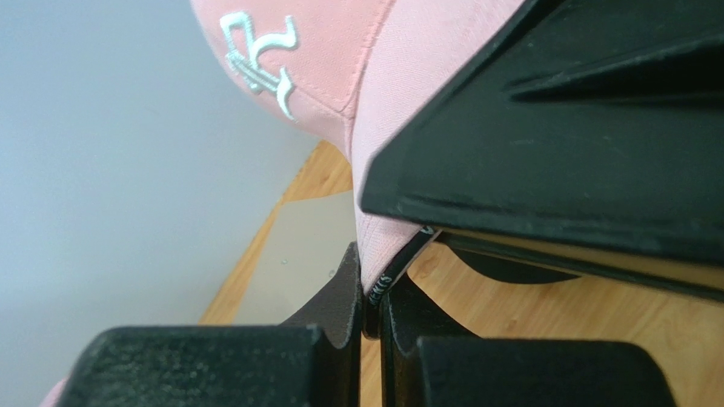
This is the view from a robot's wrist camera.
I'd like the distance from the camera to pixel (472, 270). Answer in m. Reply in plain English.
Pixel (472, 270) has a depth from the camera of 0.325 m.
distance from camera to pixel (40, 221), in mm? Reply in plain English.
From the lens, pixel (40, 221) is about 498 mm away.
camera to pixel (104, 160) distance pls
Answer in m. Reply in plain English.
Measured from the camera, pixel (104, 160) is 0.509 m away.
